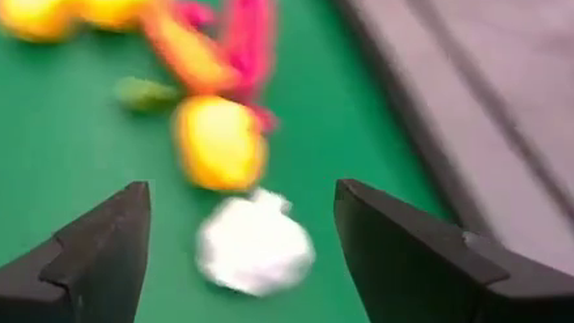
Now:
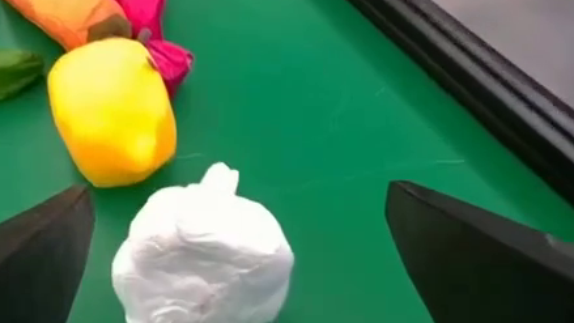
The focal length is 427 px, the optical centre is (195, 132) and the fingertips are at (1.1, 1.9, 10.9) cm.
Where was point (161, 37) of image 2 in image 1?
[258, 100]
